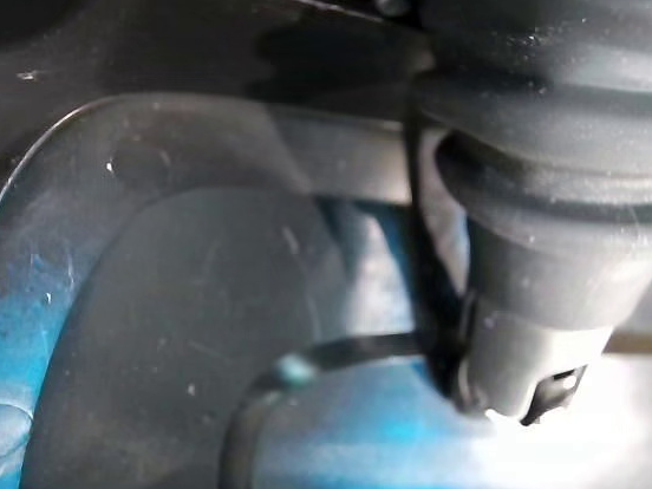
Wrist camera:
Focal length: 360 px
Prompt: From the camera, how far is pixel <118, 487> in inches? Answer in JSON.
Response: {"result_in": 3.4}

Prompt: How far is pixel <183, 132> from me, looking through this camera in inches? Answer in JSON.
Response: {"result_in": 3.8}

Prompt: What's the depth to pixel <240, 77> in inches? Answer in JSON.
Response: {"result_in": 3.8}

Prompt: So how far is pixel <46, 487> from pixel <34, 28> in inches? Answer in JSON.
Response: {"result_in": 4.1}

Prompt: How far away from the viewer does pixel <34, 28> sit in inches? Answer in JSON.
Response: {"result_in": 3.5}

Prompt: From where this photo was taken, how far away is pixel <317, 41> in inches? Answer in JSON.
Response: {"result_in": 3.7}

